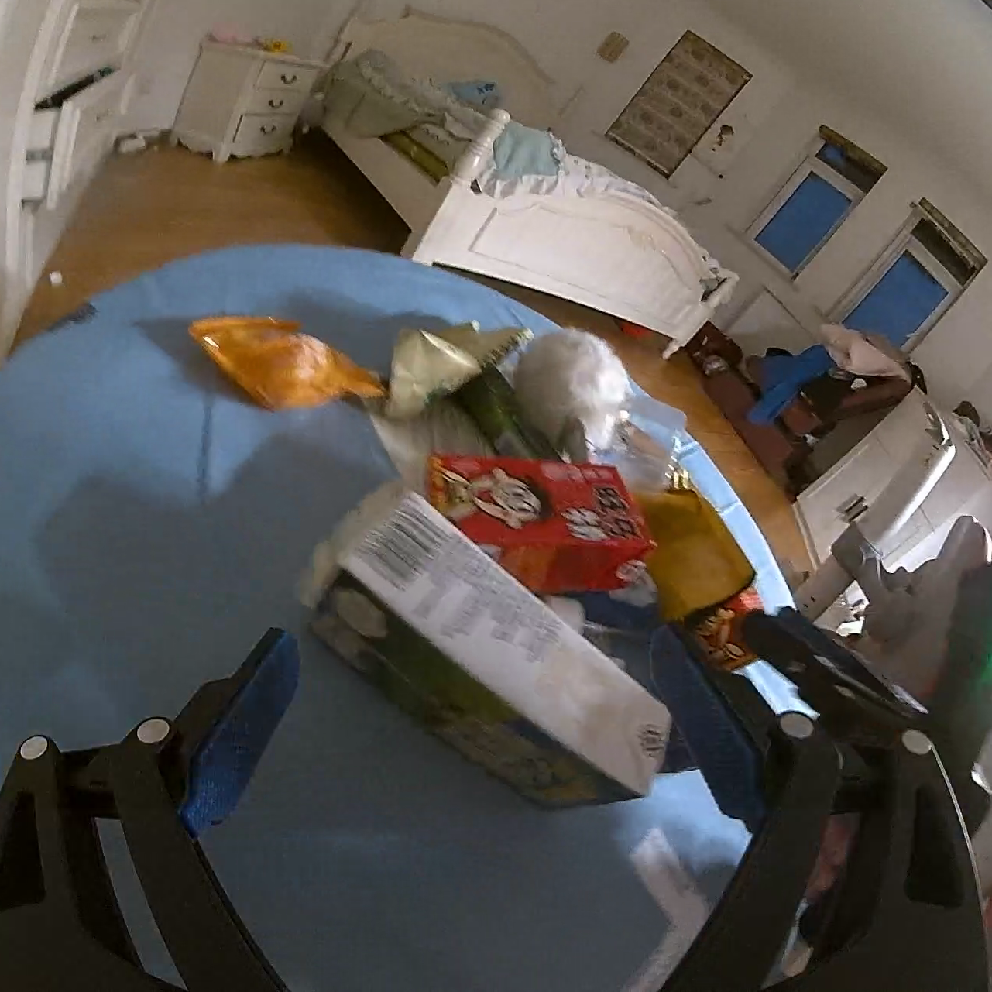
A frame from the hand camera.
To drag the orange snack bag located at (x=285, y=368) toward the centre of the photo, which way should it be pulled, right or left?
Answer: Right.
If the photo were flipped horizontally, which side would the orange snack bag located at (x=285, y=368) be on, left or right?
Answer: Right.
